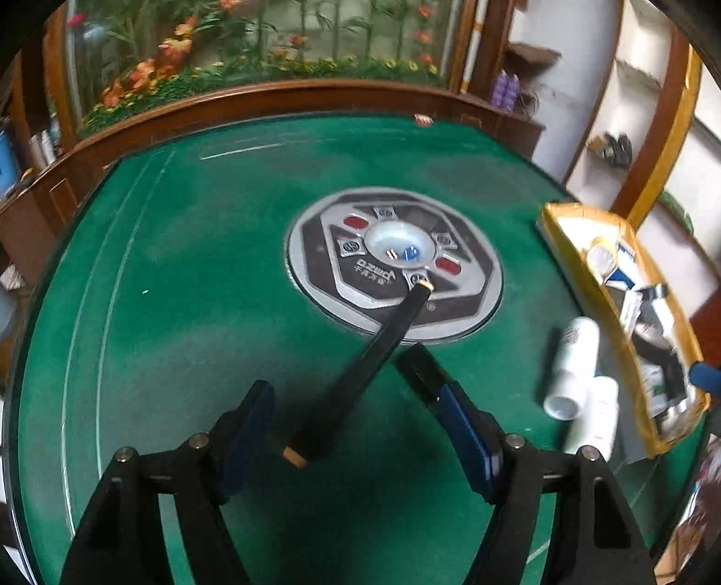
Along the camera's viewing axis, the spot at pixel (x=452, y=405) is 10 cm out.
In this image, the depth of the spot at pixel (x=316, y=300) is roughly 19 cm.
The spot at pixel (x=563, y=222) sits 27 cm from the camera.
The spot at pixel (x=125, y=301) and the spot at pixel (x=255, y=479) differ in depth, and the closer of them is the spot at pixel (x=255, y=479).
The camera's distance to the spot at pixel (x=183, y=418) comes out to 13 cm.
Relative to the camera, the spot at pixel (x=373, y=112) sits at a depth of 53 cm.
